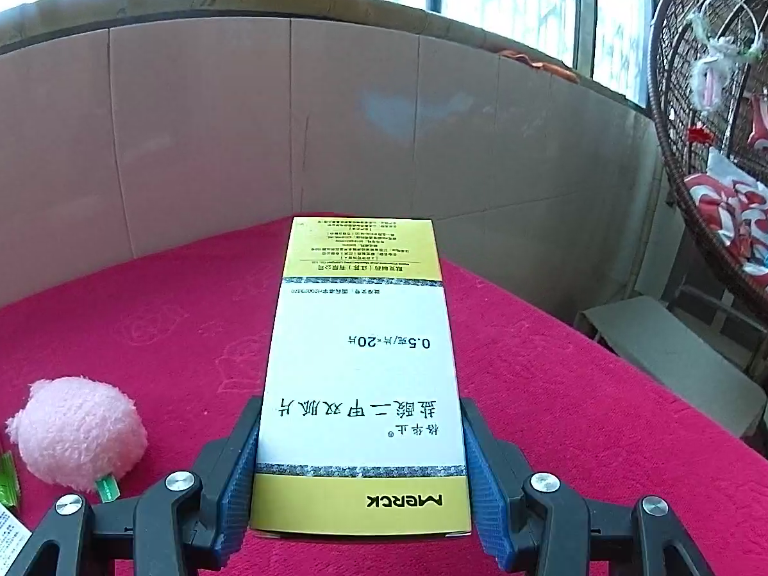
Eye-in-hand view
Which is the more faraway one, the pink plush or the yellow-and-white Merck box?
Answer:
The pink plush
Please determine how far apart the pink plush @ (77,430) and the yellow-and-white Merck box @ (362,388) are.
Answer:
132 millimeters
width check, the yellow-and-white Merck box vs 30 millimeters: is it wider
(yes/no)
Answer:
Yes
